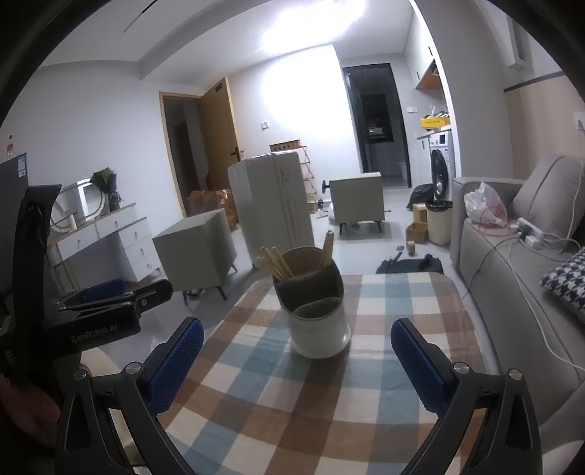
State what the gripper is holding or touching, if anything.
Nothing
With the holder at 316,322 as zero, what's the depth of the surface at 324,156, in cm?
Close to 239.0 centimetres.
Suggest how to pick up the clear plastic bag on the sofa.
Pinch its gathered top gently
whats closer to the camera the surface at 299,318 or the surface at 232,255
Should be the surface at 299,318.
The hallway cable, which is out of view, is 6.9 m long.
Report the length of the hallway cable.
6.9 m
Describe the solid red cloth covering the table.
The table's covering isn't solid red; it is checked in brown, blue and cream.
